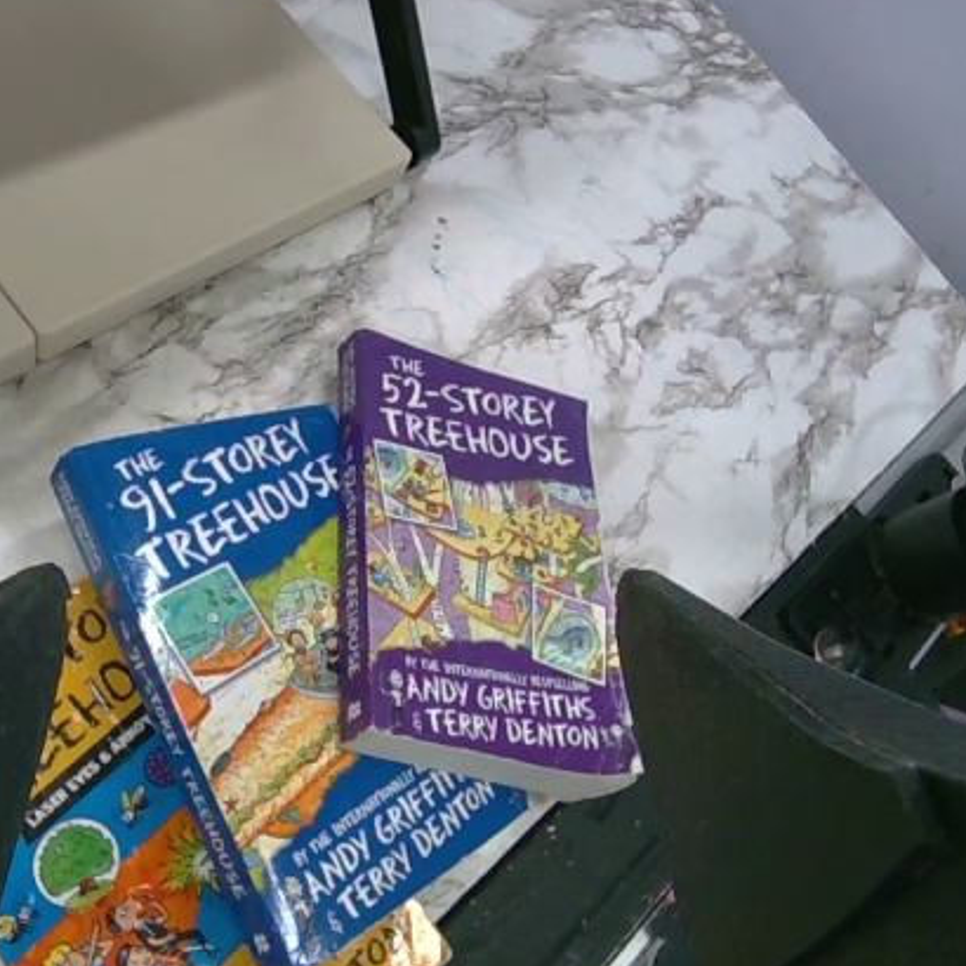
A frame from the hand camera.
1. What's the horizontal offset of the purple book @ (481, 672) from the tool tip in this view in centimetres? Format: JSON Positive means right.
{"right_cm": 4.6}
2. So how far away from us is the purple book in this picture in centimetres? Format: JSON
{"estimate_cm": 36.9}
